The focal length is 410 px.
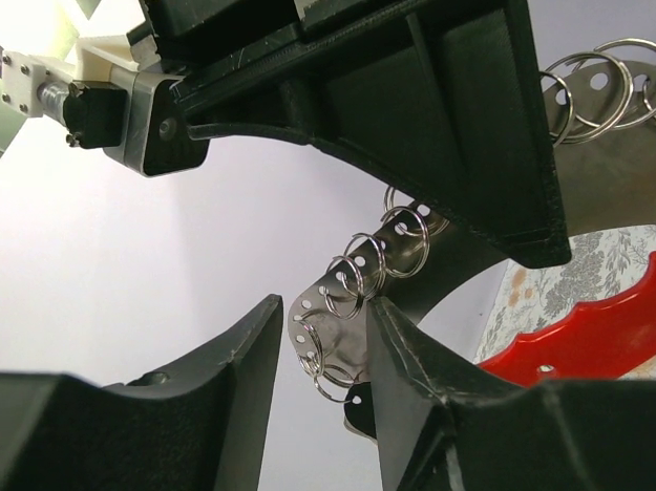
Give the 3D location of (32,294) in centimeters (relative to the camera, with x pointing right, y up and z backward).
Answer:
(-50.1, -8.3, -68.6)

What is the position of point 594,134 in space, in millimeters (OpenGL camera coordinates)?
(74, 31, -113)

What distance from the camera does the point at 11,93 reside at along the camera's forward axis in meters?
0.154

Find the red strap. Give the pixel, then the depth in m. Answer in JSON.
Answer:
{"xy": [608, 327], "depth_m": 0.125}

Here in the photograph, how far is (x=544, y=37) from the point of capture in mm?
624

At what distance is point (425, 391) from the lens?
6.4 centimetres

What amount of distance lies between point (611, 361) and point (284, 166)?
70.3 centimetres

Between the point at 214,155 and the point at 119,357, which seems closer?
the point at 119,357

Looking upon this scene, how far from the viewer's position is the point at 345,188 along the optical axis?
790 mm

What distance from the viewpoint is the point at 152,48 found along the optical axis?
111 millimetres

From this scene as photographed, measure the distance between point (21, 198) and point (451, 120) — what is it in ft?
2.726

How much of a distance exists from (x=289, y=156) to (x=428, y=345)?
726 mm

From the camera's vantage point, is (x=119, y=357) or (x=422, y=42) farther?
(x=119, y=357)

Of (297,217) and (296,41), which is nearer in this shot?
(296,41)

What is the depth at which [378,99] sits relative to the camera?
0.114 metres

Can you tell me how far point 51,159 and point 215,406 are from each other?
839mm

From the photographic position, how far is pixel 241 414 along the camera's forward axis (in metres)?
0.082

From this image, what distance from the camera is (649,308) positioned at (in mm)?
119
